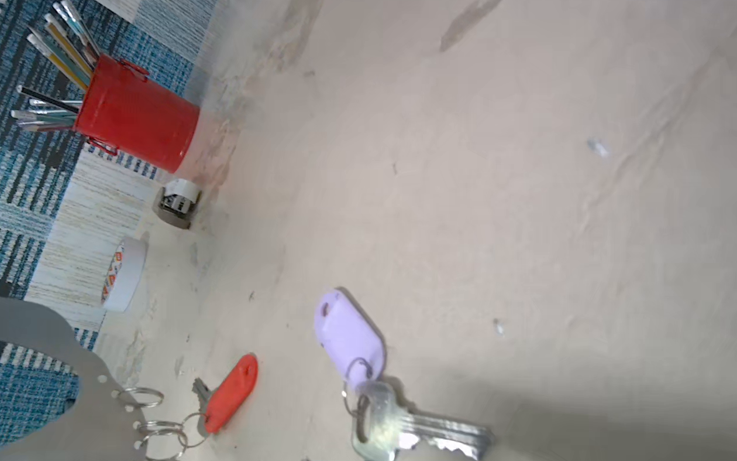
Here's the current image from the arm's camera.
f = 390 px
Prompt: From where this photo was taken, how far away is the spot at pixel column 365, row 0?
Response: 24.8 cm

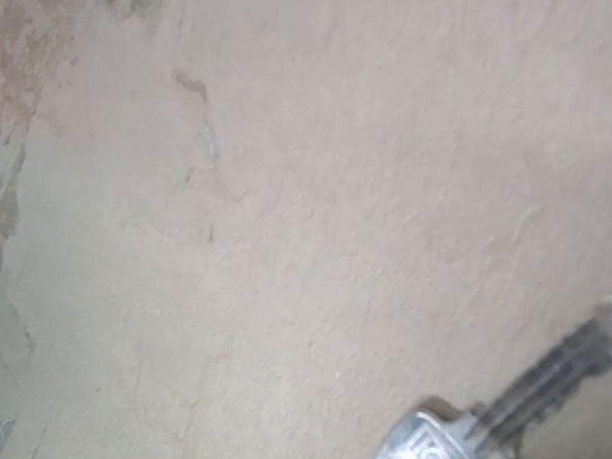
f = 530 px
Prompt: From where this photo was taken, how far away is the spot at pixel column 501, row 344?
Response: 8.8 cm

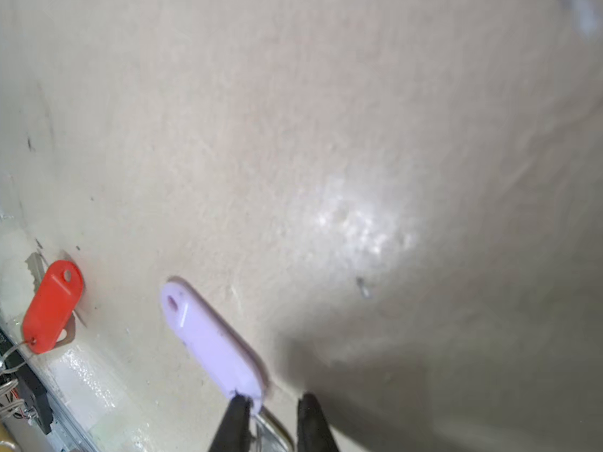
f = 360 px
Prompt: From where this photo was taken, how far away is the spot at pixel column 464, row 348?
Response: 7.1 cm

